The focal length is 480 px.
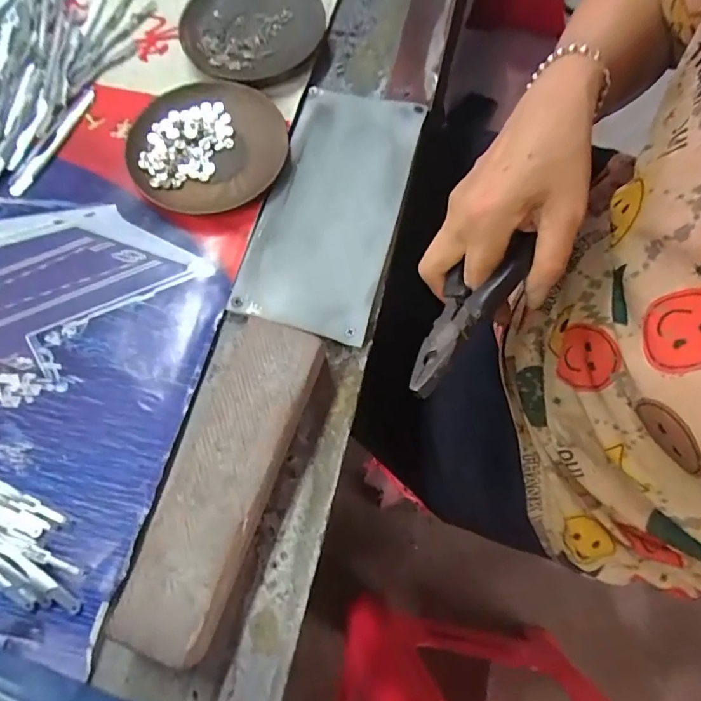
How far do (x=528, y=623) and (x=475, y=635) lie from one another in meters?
0.22

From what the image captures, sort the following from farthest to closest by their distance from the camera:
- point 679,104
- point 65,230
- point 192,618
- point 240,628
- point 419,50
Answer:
point 419,50 > point 65,230 > point 679,104 > point 240,628 > point 192,618

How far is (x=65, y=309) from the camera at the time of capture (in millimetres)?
329

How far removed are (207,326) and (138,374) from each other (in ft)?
0.18

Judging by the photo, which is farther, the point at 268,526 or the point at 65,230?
the point at 65,230

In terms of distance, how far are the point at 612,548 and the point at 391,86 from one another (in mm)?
396

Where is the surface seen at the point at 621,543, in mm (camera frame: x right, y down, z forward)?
(201, 143, 357)

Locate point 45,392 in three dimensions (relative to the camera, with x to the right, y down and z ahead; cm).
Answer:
(-19.7, 2.7, 31.2)

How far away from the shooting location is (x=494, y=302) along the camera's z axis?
28.9cm

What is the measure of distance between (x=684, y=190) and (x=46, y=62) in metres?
0.48

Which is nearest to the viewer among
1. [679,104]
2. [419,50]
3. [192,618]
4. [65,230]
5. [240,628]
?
[192,618]

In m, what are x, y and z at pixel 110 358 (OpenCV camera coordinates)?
(-0.158, 0.005, 0.318)

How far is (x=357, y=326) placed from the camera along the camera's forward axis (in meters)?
0.32

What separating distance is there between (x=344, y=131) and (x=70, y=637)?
0.37m

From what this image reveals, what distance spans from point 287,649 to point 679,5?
456 mm

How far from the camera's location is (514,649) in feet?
2.36

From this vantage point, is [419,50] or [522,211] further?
[419,50]

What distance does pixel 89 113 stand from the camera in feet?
1.29

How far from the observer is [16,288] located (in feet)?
1.10

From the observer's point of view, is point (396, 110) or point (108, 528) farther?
point (396, 110)

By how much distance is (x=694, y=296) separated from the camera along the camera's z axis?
0.26m

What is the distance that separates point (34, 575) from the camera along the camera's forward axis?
271 millimetres

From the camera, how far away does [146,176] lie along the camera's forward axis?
0.35m
